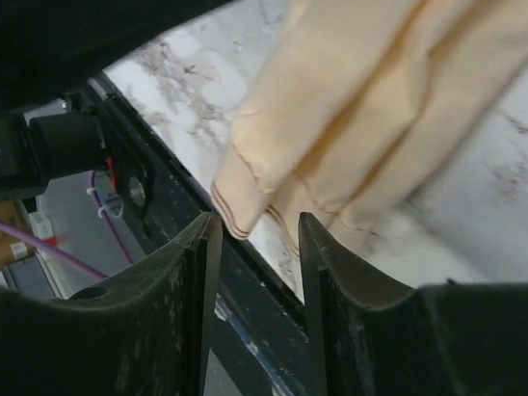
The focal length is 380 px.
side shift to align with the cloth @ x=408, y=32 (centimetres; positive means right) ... +5
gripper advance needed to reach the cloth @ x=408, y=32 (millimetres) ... 36
